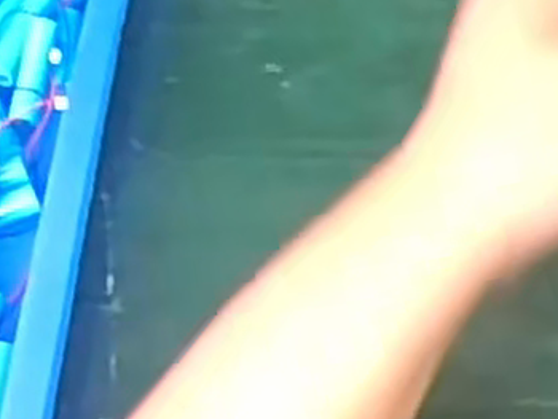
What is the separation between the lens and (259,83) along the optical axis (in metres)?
0.538

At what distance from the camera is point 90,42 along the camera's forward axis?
0.502m

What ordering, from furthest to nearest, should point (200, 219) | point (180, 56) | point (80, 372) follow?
point (180, 56) → point (200, 219) → point (80, 372)

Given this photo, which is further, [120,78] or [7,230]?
[120,78]

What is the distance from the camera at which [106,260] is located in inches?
18.93

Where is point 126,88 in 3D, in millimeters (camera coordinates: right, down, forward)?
(-72, -58, 541)

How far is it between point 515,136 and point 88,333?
0.724 ft

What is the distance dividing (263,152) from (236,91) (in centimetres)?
3.8

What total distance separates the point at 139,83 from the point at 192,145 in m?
0.047

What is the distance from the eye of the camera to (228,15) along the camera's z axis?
0.565 m

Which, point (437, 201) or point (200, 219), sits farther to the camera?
point (200, 219)

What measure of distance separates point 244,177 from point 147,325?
0.084m

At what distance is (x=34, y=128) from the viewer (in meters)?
0.506

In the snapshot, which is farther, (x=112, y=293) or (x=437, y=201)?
(x=112, y=293)

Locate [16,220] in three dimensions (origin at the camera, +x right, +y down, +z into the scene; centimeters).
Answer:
(-11.0, 0.4, 48.4)

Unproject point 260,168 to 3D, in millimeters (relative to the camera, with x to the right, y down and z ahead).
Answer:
(-8, -19, 512)

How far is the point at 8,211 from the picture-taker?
483 mm

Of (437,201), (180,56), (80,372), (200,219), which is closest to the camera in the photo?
(437,201)

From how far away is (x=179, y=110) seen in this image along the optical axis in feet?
1.744

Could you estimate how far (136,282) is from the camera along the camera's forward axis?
0.477 metres

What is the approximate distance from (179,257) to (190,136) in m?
0.065

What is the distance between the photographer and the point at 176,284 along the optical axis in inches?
18.83

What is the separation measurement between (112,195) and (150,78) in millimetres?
71
